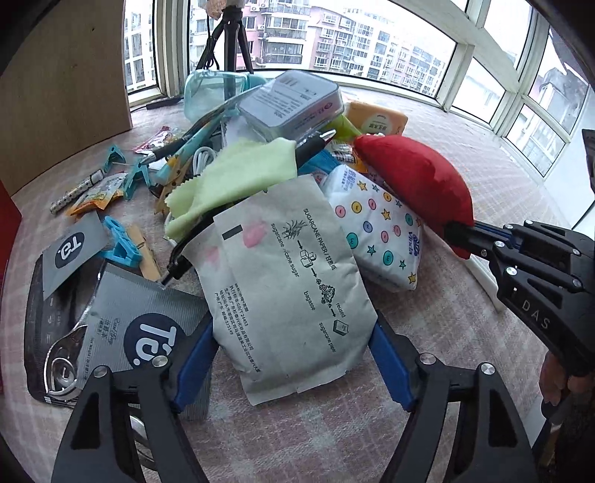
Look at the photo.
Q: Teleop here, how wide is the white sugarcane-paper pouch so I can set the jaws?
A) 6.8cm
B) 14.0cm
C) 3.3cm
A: A
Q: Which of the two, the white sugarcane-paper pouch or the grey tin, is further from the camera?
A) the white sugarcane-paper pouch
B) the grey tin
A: B
